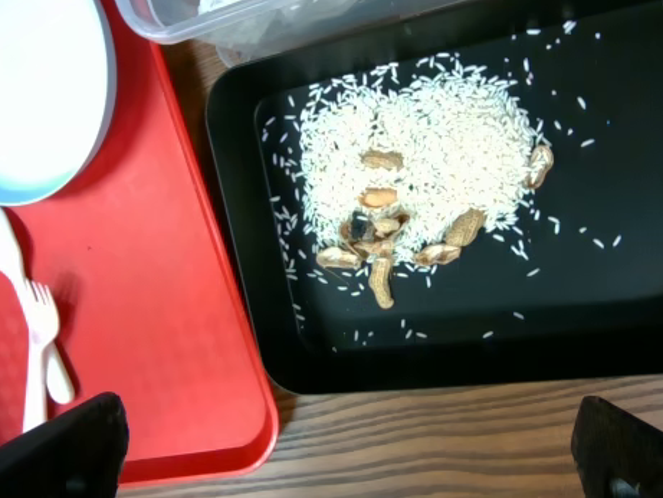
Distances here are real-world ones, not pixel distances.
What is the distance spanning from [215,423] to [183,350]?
2.34 inches

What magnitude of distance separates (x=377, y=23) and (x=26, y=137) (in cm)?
26.3

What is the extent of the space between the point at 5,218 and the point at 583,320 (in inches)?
15.72

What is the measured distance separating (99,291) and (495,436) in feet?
0.957

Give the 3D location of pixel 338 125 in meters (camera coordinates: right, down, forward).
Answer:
(0.005, -0.071, 0.271)

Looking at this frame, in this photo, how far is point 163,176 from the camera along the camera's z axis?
0.312m

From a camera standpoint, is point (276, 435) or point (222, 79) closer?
point (222, 79)

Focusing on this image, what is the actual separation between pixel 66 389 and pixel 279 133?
0.262 meters

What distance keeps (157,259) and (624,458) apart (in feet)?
1.001

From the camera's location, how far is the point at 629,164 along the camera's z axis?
23.5cm

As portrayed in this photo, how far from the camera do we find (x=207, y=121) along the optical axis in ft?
0.824

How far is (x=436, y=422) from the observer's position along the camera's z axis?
0.296 m

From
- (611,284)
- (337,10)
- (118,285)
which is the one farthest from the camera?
(118,285)

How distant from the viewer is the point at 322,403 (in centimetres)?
31.6

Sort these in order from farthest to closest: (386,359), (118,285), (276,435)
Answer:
(118,285)
(276,435)
(386,359)

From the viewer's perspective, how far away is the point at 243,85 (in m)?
0.258

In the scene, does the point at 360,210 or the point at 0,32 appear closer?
the point at 360,210

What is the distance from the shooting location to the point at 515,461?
0.942 ft

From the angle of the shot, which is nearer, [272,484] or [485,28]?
[485,28]

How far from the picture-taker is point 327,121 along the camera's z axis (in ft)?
0.896

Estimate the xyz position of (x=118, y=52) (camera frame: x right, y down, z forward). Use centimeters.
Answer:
(-13.6, -12.6, 30.2)

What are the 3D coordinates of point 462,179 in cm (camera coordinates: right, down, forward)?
(7.3, -3.9, 25.5)

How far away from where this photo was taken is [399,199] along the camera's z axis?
0.878ft
